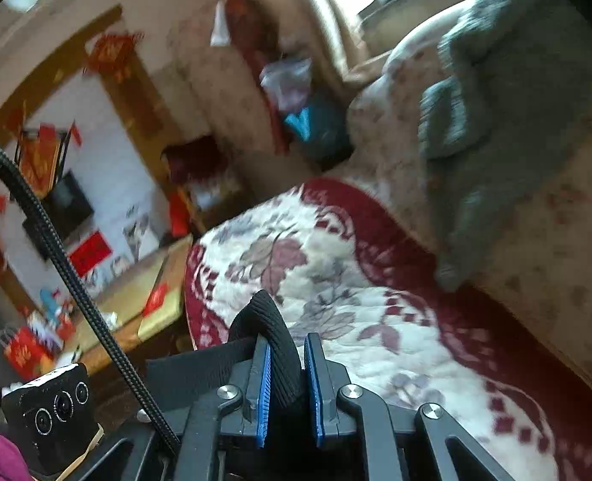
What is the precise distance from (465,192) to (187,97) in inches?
71.46

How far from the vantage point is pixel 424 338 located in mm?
322

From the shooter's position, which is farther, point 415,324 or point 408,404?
point 415,324

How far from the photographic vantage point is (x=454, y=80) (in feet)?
0.959

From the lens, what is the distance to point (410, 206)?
20.40 inches

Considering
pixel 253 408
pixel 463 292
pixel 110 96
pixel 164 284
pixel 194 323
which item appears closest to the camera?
pixel 253 408

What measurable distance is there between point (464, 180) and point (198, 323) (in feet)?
1.858

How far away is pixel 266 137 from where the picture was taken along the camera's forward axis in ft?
4.475

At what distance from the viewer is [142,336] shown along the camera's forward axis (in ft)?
2.082

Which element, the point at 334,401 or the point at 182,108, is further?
the point at 182,108

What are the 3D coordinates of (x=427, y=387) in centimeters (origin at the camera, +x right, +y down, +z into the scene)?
(16.1, 16.9, 24.7)

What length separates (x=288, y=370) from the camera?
0.093 meters

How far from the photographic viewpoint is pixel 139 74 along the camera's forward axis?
1.348 m

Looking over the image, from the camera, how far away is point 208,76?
1.261 metres

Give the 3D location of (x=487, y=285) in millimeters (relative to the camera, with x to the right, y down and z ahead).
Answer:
(306, 61, 332)

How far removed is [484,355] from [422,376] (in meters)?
0.096

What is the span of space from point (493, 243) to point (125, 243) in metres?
2.138

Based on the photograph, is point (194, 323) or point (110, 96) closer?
point (194, 323)

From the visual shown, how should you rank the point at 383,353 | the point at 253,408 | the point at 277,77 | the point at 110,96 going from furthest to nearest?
the point at 110,96
the point at 277,77
the point at 383,353
the point at 253,408

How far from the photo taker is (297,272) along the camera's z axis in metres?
0.514

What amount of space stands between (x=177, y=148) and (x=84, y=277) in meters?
1.376

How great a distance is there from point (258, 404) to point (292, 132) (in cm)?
96.6

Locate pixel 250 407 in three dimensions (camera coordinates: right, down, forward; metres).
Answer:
(-0.014, 0.050, 0.067)
